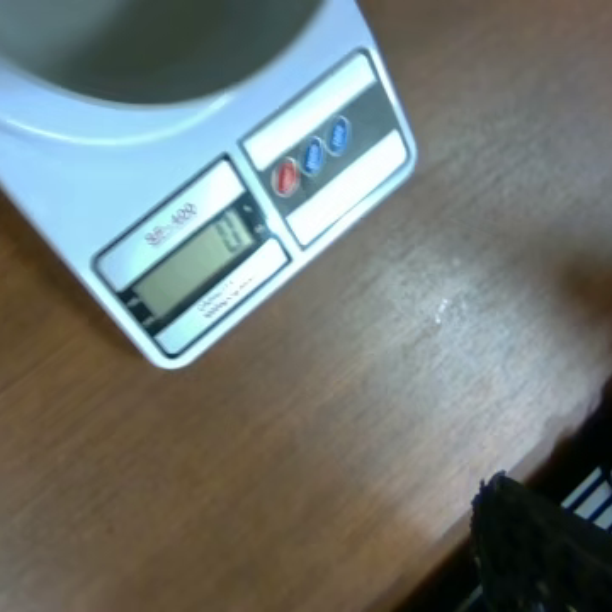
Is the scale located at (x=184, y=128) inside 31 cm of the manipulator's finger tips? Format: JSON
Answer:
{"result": true}
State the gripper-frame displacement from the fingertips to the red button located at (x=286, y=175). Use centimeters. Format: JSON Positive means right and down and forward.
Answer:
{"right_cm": 2.6, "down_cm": -2.1, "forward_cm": 15.7}
